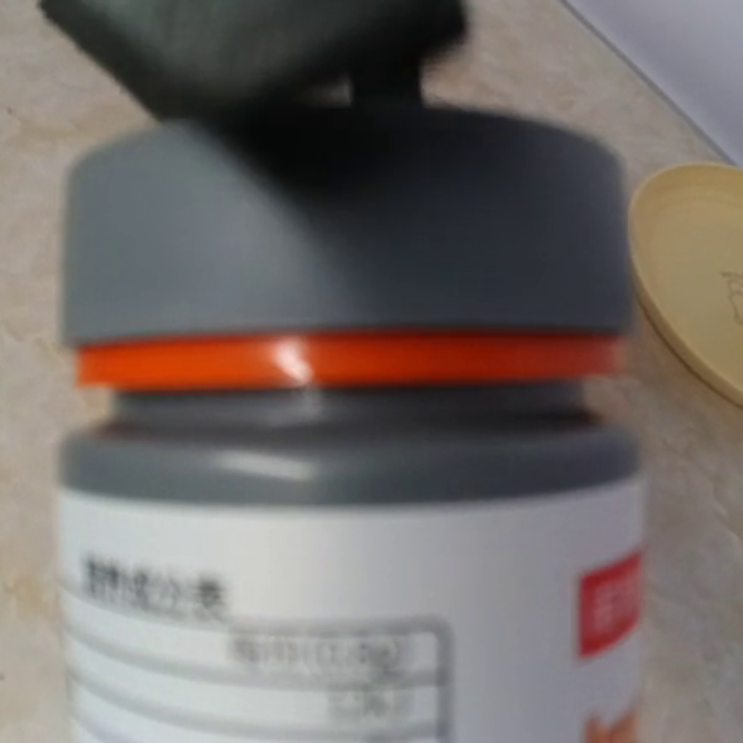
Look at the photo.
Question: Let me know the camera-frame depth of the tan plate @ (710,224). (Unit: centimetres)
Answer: 51.7 centimetres

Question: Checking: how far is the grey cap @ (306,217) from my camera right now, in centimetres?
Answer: 5.2 centimetres

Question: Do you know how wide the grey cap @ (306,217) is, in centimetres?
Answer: 1.4 centimetres

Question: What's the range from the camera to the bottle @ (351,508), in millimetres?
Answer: 50 millimetres

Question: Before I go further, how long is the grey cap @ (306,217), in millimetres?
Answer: 45 millimetres

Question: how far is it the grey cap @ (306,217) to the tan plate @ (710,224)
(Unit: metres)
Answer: 0.527 metres

